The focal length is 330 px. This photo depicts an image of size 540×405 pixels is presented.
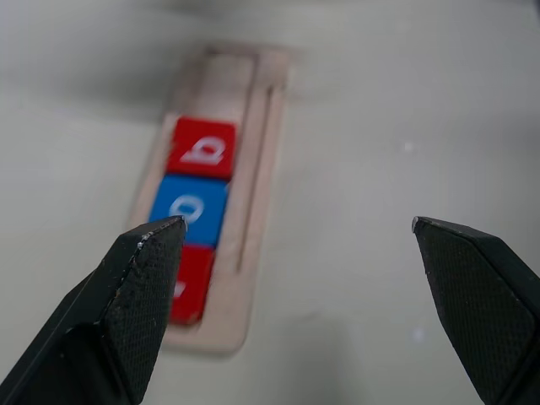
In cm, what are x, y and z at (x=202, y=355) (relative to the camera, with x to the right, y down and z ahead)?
(-2.6, 5.8, 12.6)

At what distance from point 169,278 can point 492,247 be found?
78 millimetres

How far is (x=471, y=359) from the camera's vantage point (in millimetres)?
73

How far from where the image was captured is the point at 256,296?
139 mm

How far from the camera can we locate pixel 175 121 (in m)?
0.175

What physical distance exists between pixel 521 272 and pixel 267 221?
0.103m

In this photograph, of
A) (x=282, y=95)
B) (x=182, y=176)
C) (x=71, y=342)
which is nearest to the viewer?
(x=71, y=342)

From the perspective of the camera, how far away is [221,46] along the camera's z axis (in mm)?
205

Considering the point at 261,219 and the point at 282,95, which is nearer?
the point at 261,219

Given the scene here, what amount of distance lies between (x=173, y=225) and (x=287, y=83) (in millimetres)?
129

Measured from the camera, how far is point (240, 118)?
180 mm

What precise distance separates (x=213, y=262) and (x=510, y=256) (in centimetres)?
10.1

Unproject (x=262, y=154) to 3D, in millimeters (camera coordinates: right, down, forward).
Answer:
(-4, -25, 168)

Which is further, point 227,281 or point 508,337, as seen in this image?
point 227,281

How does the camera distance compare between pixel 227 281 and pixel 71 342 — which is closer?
pixel 71 342

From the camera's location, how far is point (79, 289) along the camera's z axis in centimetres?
6.3

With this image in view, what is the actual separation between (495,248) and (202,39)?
0.652 feet

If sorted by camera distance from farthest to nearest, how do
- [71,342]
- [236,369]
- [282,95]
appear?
1. [282,95]
2. [236,369]
3. [71,342]

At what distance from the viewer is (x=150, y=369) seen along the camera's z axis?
2.90 inches

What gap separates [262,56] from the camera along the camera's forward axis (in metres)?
0.202

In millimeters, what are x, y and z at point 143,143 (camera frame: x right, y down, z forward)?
(-65, -31, 170)

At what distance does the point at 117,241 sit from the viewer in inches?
2.96
